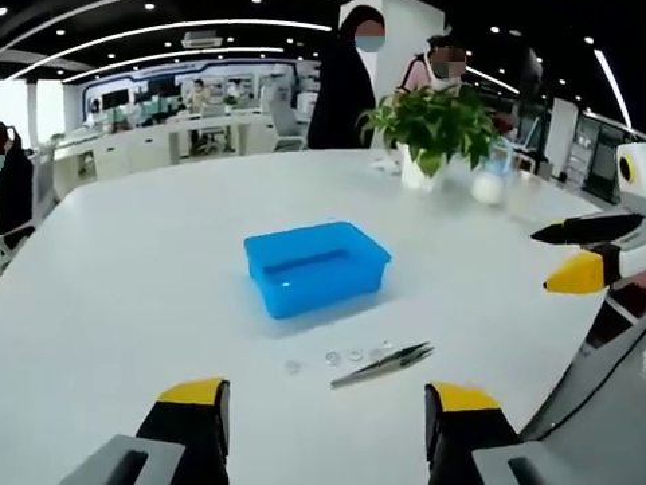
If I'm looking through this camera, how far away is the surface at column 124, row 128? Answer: Looking through the camera, the surface at column 124, row 128 is about 3742 mm away.
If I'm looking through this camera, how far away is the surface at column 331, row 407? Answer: Looking through the camera, the surface at column 331, row 407 is about 228 mm away.
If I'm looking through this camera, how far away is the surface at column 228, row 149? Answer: Looking through the camera, the surface at column 228, row 149 is about 4333 mm away.
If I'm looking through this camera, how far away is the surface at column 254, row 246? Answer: Looking through the camera, the surface at column 254, row 246 is about 386 mm away.
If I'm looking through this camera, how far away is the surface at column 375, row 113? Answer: Looking through the camera, the surface at column 375, row 113 is about 759 mm away.
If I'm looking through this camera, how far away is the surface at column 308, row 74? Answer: Looking through the camera, the surface at column 308, row 74 is about 4887 mm away.
